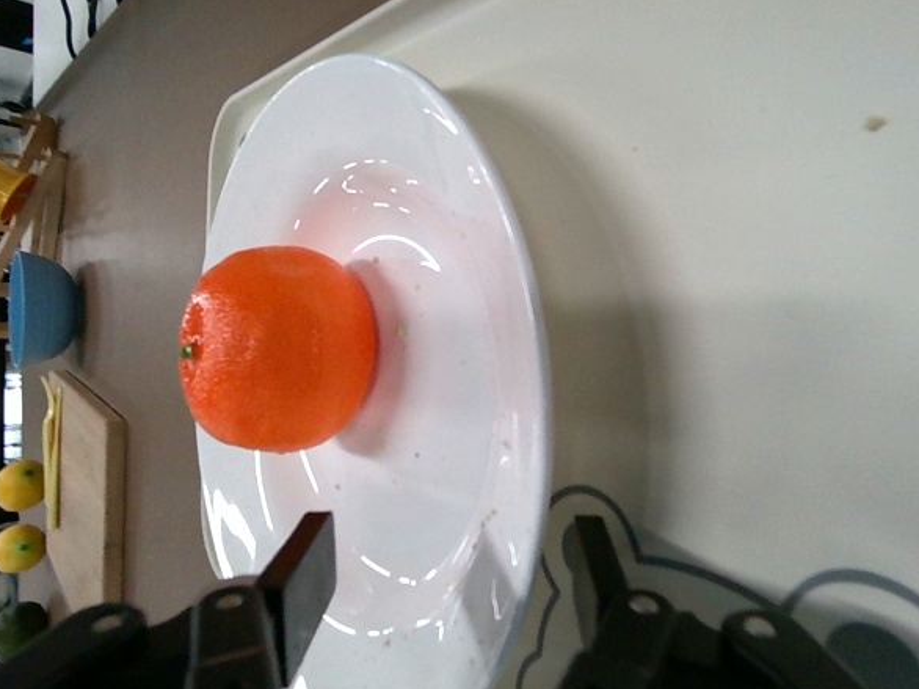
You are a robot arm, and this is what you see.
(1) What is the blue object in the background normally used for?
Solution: It looks like a bowl, which is normally used for holding or serving food.
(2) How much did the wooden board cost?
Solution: Can't tell from the photo.
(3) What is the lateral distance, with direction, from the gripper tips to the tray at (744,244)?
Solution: right by 6.2 centimeters
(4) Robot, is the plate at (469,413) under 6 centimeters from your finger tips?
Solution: yes
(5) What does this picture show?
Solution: A sideways view of an orange citrus fruit on a white plate on a pale tray, with black gripper jaws at the edge and a bowl, a wooden board and more fruit in the background.
